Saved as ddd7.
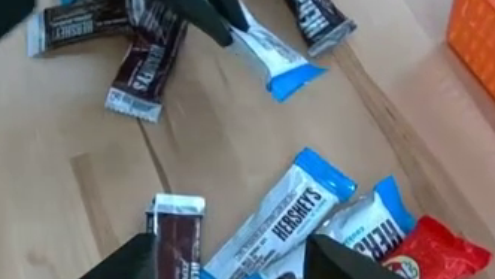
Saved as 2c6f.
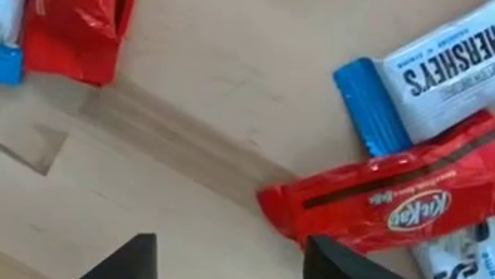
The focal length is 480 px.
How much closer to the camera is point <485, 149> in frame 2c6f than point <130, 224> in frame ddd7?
0.099 m.
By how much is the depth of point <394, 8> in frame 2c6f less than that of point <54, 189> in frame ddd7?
0.095 m.
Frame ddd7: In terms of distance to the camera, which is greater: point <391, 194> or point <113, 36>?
Point <113, 36>.
